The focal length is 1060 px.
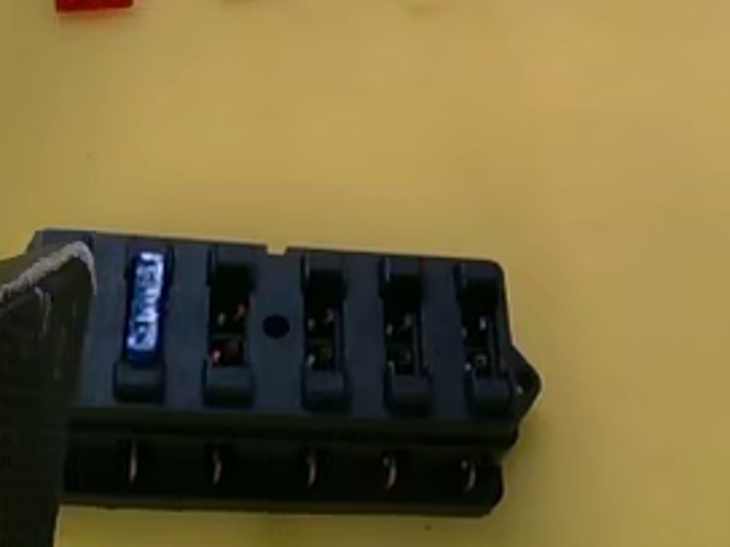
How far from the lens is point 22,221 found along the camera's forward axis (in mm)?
222

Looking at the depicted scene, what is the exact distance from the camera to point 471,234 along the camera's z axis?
238 millimetres

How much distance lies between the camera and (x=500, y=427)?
0.611 feet

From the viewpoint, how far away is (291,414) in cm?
17.7

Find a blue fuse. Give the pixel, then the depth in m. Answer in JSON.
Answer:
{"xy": [138, 307], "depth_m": 0.180}

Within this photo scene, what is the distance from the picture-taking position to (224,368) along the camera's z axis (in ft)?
0.580

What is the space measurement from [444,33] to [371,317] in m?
0.104

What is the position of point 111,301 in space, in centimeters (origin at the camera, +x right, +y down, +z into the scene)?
(-4.4, 0.5, 18.1)

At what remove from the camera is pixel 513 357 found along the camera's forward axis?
19.1cm

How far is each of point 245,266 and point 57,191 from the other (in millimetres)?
60

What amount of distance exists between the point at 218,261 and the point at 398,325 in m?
0.035

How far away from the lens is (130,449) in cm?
17.9

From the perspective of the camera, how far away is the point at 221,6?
0.258 m

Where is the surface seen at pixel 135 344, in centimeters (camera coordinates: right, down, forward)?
(-3.8, 1.2, 17.6)
